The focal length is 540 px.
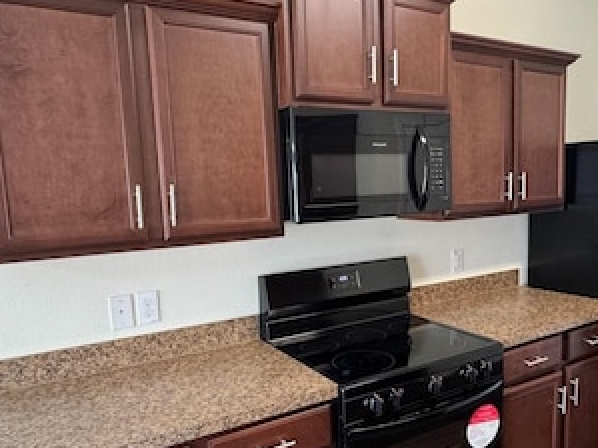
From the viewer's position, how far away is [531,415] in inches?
87.3

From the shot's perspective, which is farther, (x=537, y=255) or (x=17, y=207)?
(x=537, y=255)

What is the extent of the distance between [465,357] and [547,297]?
1.11 metres

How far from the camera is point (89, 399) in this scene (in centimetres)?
169

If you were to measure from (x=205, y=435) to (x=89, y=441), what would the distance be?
294mm

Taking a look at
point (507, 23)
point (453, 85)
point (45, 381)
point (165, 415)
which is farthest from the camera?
point (507, 23)

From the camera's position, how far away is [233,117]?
1.82 m

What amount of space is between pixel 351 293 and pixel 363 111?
80cm

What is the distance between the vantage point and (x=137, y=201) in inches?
66.3

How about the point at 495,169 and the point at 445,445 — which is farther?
the point at 495,169

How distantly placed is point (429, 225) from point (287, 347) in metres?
1.00

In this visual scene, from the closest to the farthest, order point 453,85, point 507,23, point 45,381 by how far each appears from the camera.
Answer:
1. point 45,381
2. point 453,85
3. point 507,23

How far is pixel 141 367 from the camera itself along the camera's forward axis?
1958 millimetres

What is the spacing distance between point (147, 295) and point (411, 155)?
113 cm

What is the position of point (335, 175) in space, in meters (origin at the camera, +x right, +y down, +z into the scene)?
(0.14, -0.17, 1.93)

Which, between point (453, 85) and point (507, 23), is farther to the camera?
point (507, 23)

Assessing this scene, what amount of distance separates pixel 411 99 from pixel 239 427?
132 centimetres

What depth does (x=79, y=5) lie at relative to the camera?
1.60m

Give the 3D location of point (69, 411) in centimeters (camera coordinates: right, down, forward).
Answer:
(-67, 56, 161)

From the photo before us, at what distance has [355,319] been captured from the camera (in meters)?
2.32

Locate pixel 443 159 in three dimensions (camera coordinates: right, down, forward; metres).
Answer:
(0.59, -0.26, 2.15)

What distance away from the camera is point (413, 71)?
2045 mm

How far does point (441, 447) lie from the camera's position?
187 centimetres
